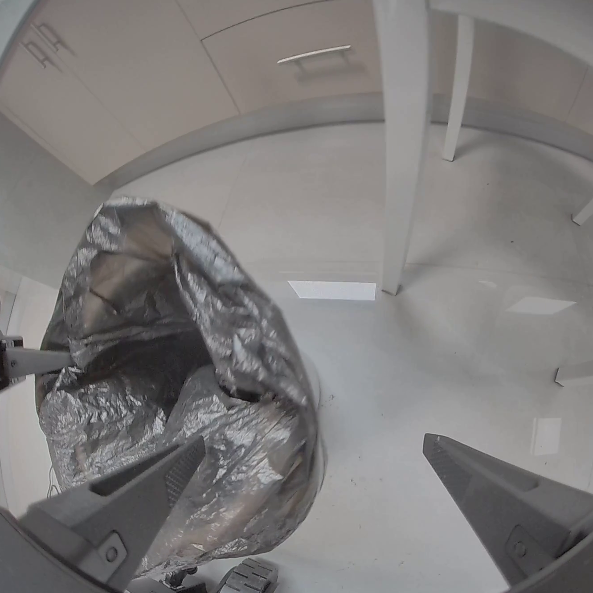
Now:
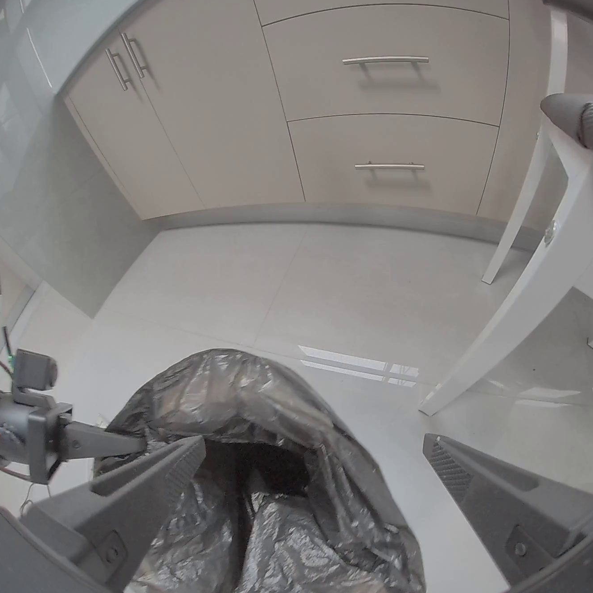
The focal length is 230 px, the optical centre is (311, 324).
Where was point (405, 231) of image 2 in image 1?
[354, 124]
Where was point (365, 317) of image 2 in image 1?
[314, 210]
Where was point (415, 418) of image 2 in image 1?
[377, 300]
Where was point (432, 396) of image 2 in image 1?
[384, 264]
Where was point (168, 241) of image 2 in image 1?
[121, 198]
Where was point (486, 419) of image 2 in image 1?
[460, 294]
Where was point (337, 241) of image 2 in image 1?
[282, 147]
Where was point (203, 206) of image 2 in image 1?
[143, 149]
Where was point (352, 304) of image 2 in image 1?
[300, 200]
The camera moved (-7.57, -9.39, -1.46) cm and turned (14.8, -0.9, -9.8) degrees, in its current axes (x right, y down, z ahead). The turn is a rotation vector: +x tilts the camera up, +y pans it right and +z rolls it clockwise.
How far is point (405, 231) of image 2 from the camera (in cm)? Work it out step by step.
Same point in image 1: (354, 124)
Lens distortion: too large to triangulate
Depth: about 63.0 cm
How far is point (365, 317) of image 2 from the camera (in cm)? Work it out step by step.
Same point in image 1: (314, 210)
Lens distortion: too large to triangulate
Depth: about 50.4 cm
